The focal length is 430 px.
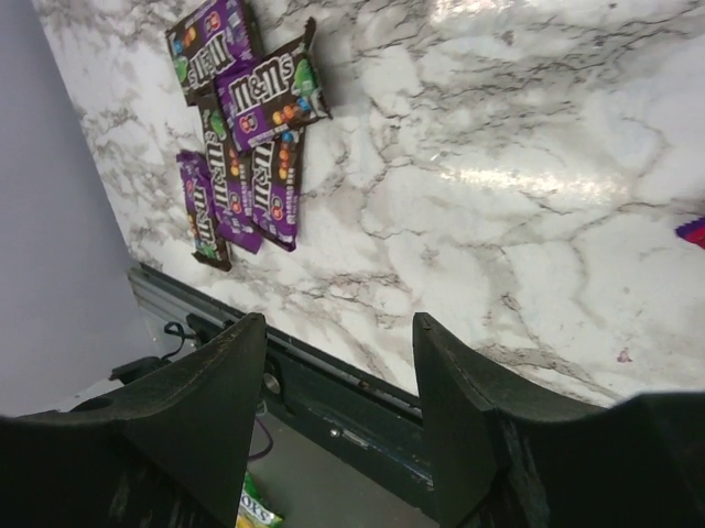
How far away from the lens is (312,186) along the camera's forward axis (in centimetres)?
34.7

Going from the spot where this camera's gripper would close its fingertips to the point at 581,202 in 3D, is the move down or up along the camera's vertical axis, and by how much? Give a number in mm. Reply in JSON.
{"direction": "up", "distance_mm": 52}

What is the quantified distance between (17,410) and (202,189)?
528mm

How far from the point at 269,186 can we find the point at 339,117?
3.64 inches

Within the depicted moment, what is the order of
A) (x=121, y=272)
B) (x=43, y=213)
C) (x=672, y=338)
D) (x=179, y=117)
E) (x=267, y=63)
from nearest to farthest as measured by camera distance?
(x=672, y=338), (x=267, y=63), (x=179, y=117), (x=43, y=213), (x=121, y=272)

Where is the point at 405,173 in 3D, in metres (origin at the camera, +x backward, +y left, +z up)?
(-0.284, -0.033, 0.061)

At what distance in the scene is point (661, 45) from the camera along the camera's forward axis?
0.175 metres

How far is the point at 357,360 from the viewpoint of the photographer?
0.412 metres

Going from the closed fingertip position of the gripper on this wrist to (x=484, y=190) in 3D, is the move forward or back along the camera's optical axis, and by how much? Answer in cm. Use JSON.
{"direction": "forward", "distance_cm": 10.5}

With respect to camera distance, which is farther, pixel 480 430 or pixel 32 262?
pixel 32 262

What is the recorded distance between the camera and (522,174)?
0.235 m

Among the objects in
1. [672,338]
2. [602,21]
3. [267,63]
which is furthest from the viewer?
[267,63]

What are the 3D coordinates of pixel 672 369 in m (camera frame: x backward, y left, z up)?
(-0.227, -0.169, -0.055)

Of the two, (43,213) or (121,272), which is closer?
(43,213)

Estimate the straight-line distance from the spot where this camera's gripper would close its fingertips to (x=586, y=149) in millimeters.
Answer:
154

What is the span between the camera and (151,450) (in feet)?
0.215

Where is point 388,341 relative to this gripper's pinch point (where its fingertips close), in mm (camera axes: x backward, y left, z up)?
(-221, -34, -45)

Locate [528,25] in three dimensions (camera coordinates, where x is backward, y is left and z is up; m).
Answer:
(-0.203, -0.082, 0.114)

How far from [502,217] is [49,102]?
25.34 inches

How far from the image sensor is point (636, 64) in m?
0.183

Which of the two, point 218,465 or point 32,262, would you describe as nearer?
point 218,465

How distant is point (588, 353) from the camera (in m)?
0.254

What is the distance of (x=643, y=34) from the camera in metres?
0.177

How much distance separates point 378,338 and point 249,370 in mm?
259

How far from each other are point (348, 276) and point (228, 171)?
0.480ft

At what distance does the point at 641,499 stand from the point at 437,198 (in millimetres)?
249

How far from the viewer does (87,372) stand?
729 millimetres
